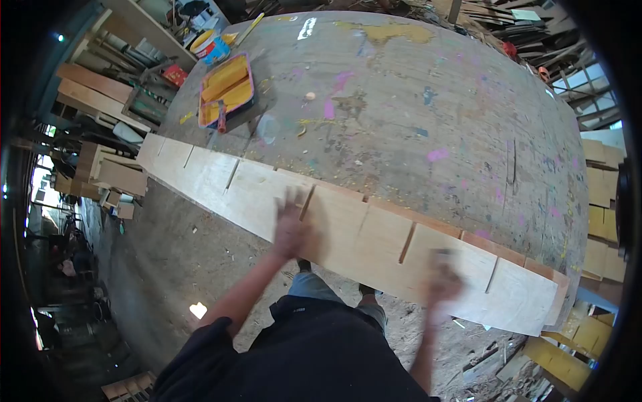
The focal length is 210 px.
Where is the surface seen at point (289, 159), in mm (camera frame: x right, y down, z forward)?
(-94, -163, 650)

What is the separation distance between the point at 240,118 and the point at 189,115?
1.349ft

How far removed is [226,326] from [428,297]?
45.7cm

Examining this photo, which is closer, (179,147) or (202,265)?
(179,147)

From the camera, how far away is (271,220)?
58.4 cm

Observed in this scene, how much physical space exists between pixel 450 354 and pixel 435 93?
67.68 inches

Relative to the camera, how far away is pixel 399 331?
4.008ft

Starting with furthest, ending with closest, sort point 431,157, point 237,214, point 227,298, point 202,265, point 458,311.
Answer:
point 202,265, point 237,214, point 431,157, point 458,311, point 227,298

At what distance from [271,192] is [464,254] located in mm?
573

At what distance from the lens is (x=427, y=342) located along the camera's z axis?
370mm

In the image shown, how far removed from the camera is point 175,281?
162.1 centimetres

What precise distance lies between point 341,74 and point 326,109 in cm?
17.5

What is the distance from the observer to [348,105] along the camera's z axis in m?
0.63

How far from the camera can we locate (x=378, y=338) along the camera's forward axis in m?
0.34

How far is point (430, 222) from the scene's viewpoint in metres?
0.50

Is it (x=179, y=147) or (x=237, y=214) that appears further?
(x=179, y=147)

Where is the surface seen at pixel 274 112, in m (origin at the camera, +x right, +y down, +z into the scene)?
(-0.164, -0.361, 0.694)

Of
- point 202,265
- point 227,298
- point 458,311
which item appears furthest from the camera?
point 202,265

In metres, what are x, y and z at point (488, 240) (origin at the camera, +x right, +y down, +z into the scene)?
(0.504, 0.092, 0.448)

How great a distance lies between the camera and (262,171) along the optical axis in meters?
0.62

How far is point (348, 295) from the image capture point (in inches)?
51.50

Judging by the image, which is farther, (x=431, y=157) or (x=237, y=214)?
(x=237, y=214)

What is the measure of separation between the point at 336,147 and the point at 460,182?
0.40 metres
